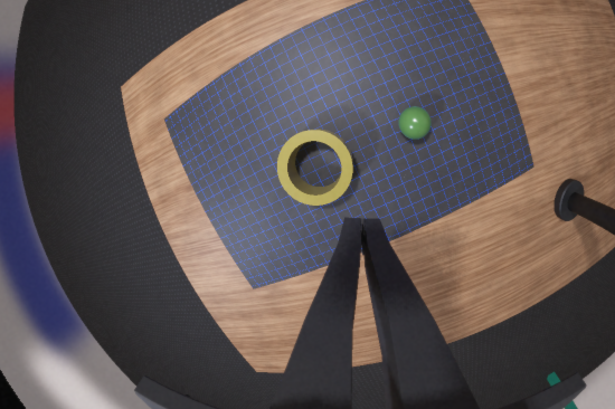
The ball at [415, 122]: still ahead of the fingertips after they advance 46 centimeters in the direction they face?
Answer:
No
How far apart sideways are the gripper tips and the ball at [415, 122], and in what direction? Use cm.
Answer:
Right by 7.9 centimeters
Side offset from my fingertips to the roll of tape at [301, 186]? Use cm.
Answer:
Left by 8.1 centimeters
Fingertips to the point at [258, 236]: how far? Use cm.
Answer:
32.7 centimeters
In the wrist camera image, what side-to-side and up-down translation aligns the tool tip with the point at [509, 48]? Use cm.
Answer:
Right by 27.4 centimeters, up by 20.3 centimeters
